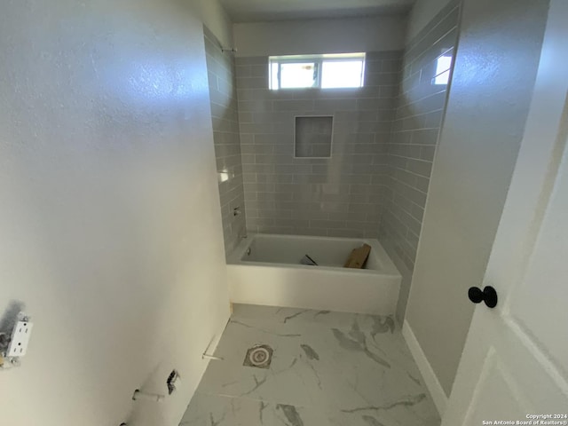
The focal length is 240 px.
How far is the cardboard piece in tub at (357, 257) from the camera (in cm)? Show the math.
Endpoints: (364, 243), (355, 268)
Real span: about 26.5 cm
Span in the image = sqrt((364 - 355)^2 + (268 - 243)^2) = 27 px
Distance from the camera = focal length * real span / span in the image = 240 * 26.5 / 27 = 235.6 cm
